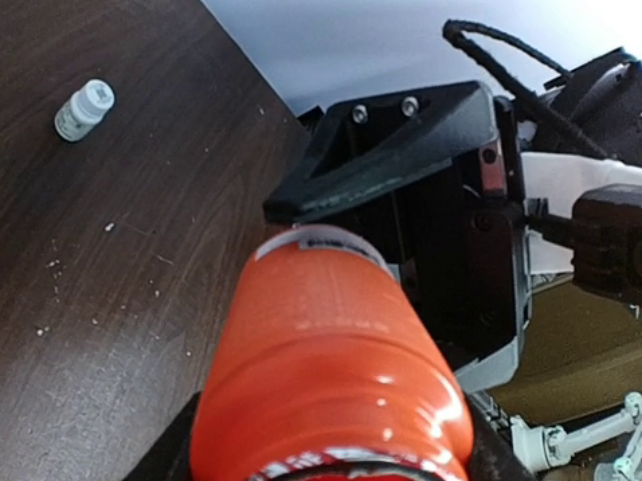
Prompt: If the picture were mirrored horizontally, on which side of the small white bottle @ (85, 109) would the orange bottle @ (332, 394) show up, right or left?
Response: Left

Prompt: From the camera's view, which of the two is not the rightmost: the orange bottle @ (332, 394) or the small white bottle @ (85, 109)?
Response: The small white bottle

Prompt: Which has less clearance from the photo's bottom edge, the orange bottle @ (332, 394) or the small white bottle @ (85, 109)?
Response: The orange bottle

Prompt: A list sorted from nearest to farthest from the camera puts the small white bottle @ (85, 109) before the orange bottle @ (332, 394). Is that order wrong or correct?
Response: Wrong

